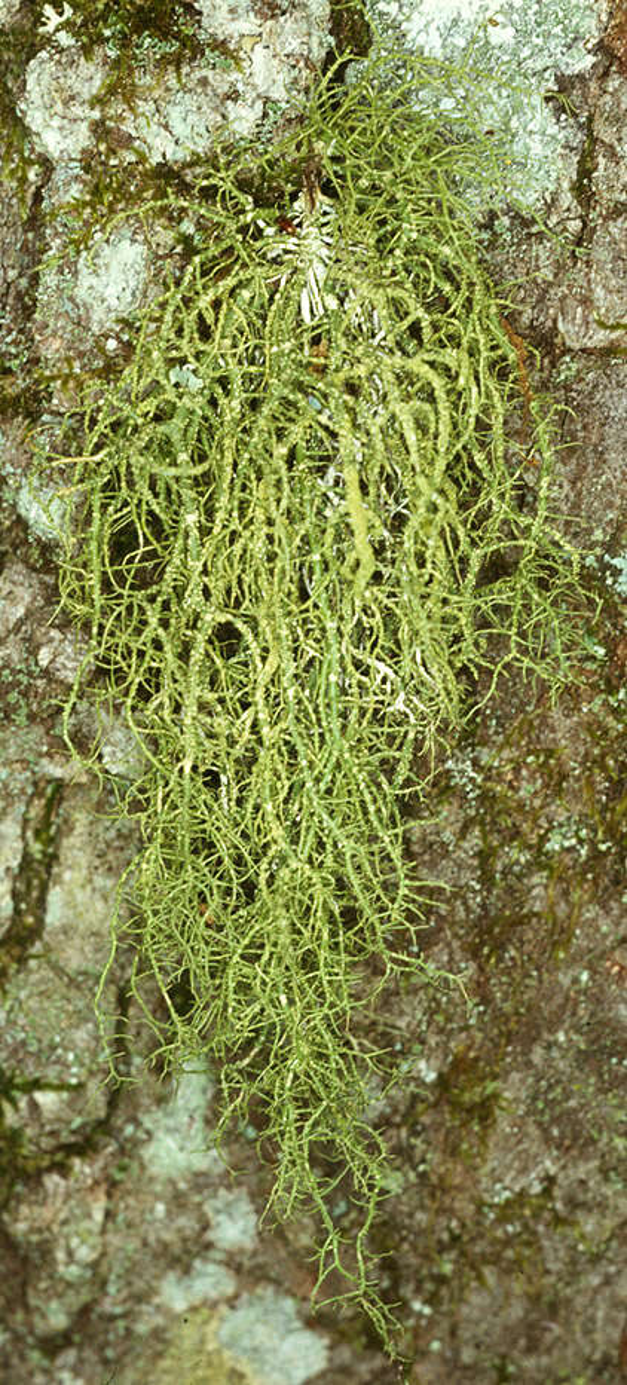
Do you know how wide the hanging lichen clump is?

2.5 in

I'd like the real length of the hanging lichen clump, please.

5.9 in

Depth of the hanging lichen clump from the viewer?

6.9 in

